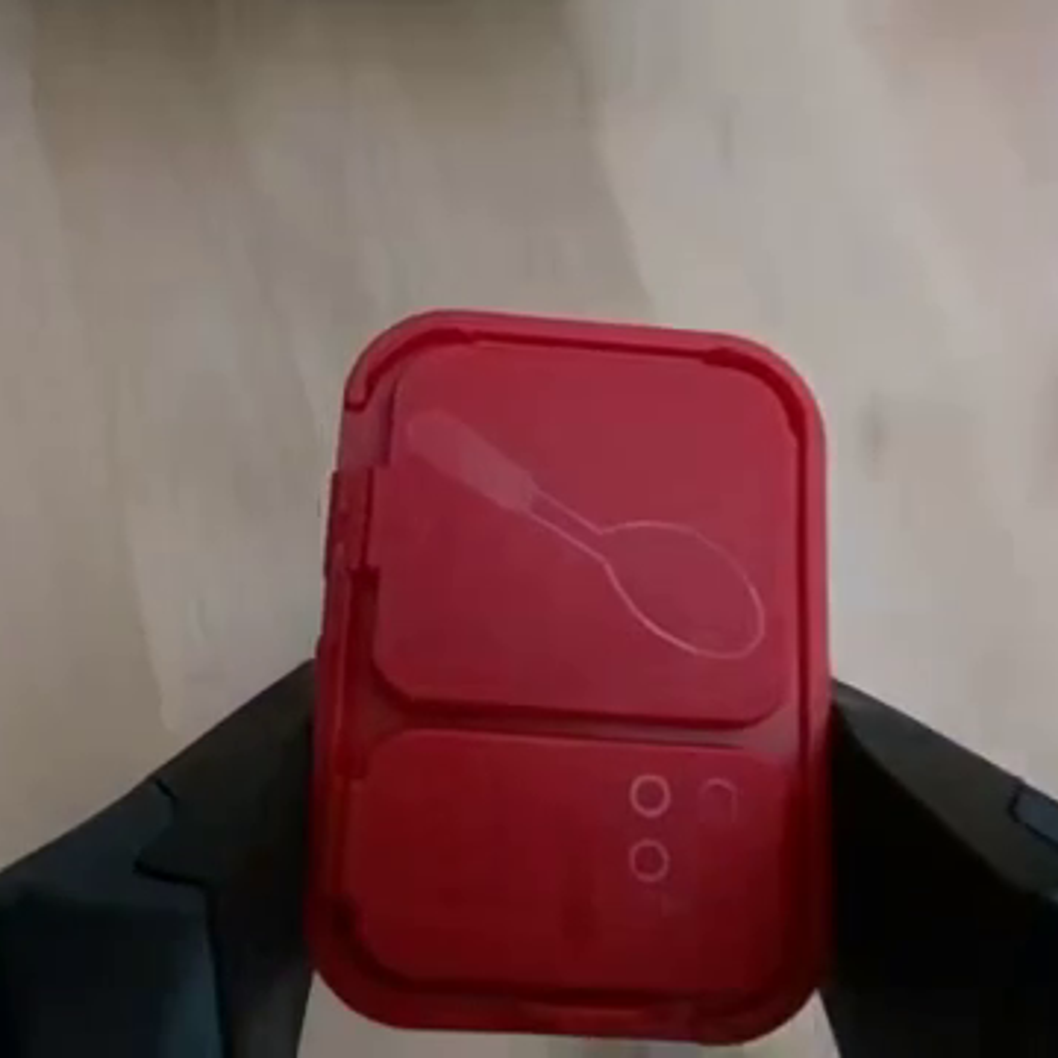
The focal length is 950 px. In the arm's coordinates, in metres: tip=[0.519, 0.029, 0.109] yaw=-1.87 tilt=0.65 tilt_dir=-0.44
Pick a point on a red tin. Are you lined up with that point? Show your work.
Red tin: pixel (571, 706)
Going straight down, the gripper lands at: (557, 695)
Gap right in the picture ≈ -0.004 m
Gap up in the picture ≈ -0.003 m
Picture right, in the arm's axes = (cos(yaw), sin(yaw)) = (cos(-1.87), sin(-1.87)) = (-0.295, -0.956)
Picture up, in the arm's axes = (-sin(yaw), cos(yaw)) = (0.956, -0.295)
Move = gap right × picture right + gap up × picture up = -0.004 × (-0.295, -0.956) + (-0.003) × (0.956, -0.295) = (-0.002, 0.005) m
Goal = tip + move = (0.519, 0.029) + (-0.002, 0.005) = (0.517, 0.034) m
Length of the move = √((-0.002)² + 0.005²) = 0.005 m
Lined up (within 0.02 m)? 0.005 < 0.02, so yes
